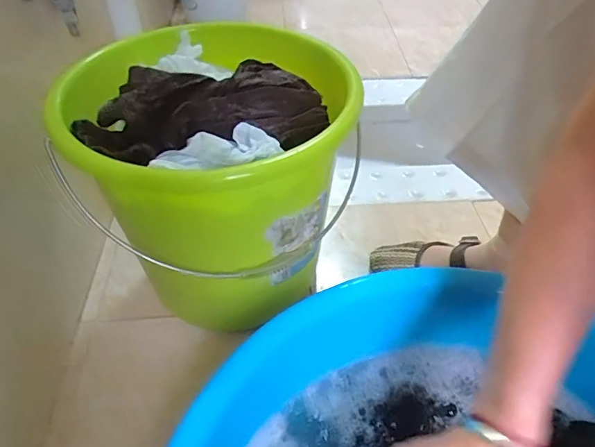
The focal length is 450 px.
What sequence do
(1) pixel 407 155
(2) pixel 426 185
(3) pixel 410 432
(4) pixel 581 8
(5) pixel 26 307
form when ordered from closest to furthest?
(4) pixel 581 8
(3) pixel 410 432
(5) pixel 26 307
(2) pixel 426 185
(1) pixel 407 155

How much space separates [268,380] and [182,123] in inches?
10.38

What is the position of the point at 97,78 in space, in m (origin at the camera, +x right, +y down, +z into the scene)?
(-0.240, -0.174, 0.537)

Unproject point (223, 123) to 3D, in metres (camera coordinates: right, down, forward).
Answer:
(-0.074, -0.100, 0.450)

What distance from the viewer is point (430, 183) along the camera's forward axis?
0.827m

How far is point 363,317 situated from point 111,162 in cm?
27.7

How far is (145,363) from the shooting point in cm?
56.1

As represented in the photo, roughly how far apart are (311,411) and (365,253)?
1.000ft

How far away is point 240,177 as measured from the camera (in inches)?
14.37

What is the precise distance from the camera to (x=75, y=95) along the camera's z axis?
1.804 feet

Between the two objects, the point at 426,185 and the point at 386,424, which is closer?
the point at 386,424

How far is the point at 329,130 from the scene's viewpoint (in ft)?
1.332

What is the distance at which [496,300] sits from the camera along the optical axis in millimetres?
456

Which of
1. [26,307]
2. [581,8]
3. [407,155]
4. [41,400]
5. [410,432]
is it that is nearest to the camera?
[581,8]

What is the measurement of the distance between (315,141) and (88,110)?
1.126 ft

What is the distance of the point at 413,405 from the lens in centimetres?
45.7

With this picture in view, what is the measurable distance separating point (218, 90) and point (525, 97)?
301mm

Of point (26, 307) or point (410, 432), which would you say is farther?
point (26, 307)

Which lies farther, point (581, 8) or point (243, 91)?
point (243, 91)

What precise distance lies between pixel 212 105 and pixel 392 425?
368mm

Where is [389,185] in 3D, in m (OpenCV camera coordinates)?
(0.168, -0.069, 0.816)

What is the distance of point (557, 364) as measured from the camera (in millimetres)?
300

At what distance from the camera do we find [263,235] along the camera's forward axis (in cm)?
45.5
